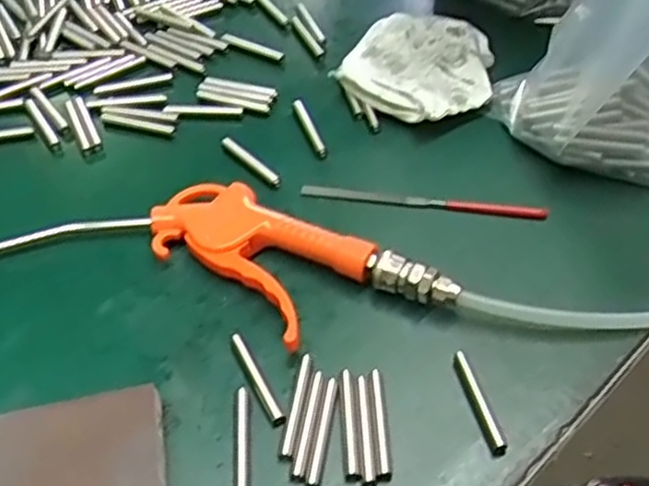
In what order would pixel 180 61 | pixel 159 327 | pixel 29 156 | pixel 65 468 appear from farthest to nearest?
pixel 180 61 > pixel 29 156 > pixel 159 327 > pixel 65 468

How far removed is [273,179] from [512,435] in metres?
0.229

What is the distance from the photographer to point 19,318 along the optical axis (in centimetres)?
43.2

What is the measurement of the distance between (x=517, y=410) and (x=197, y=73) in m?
0.359

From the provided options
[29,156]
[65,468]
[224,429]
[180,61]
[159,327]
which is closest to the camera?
[65,468]

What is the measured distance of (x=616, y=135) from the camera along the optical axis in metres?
0.460

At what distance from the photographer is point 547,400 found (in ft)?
1.249

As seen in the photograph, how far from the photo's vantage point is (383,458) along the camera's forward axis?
35.9cm

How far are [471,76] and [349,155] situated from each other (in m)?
0.112

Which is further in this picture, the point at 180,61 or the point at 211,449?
the point at 180,61

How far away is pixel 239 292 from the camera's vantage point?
439 mm

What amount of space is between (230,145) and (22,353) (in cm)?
19.4

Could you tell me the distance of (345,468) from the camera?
359mm

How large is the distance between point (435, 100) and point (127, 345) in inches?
10.50

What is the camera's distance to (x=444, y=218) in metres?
0.482

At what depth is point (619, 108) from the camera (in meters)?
0.481

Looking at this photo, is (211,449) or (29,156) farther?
(29,156)

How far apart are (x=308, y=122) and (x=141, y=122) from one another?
123 millimetres

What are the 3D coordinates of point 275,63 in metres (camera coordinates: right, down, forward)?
(-0.039, -0.144, 0.589)

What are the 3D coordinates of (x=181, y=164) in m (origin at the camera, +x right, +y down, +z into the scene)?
(-0.101, -0.055, 0.519)

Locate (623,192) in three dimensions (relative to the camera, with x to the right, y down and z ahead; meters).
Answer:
(0.201, -0.034, 0.482)

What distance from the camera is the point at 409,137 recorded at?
0.524 metres
